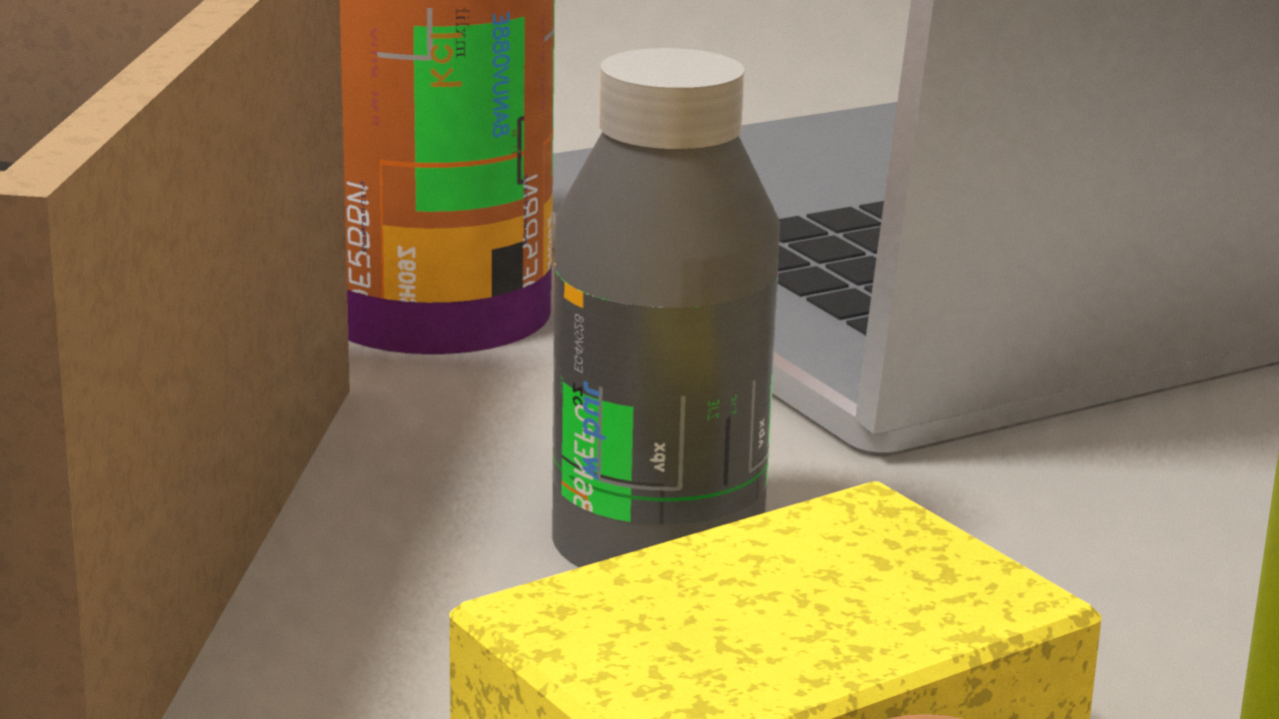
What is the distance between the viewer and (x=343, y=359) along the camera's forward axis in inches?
23.34

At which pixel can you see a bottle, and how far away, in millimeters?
(662, 314), 485 millimeters

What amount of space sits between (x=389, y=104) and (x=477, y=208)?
0.036 meters

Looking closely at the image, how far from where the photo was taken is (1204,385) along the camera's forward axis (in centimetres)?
62.0

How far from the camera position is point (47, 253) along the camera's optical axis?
1.236 ft

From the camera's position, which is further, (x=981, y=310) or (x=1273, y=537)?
(x=981, y=310)

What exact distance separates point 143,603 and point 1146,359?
0.922 feet

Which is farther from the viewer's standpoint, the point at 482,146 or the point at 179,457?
the point at 482,146

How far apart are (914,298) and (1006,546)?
2.49 inches

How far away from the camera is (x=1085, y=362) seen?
592 millimetres

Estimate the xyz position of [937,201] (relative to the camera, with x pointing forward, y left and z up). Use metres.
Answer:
(0.542, -0.069, 0.037)

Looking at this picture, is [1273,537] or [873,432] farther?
[873,432]

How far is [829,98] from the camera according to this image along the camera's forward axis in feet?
2.813

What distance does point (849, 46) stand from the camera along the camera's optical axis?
92.5 centimetres

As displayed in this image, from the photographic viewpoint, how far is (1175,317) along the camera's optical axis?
60.2 centimetres

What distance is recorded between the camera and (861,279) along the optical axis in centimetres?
65.0

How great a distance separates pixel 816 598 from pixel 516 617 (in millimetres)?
56

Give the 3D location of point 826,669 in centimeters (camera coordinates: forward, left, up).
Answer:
(41.0, -3.3, -5.4)
